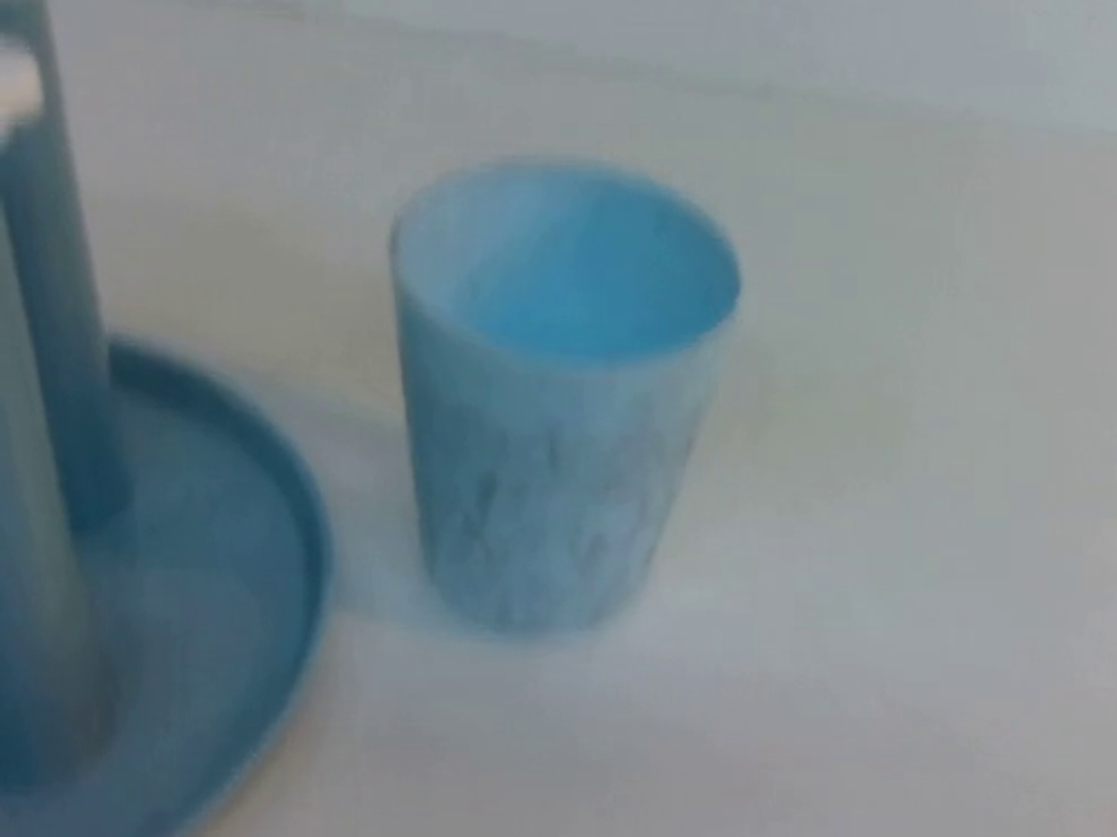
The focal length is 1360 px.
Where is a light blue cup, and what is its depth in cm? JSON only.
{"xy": [565, 386], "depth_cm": 27.3}
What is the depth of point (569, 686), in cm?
32.2
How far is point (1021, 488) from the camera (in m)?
0.412
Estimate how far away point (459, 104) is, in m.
0.534
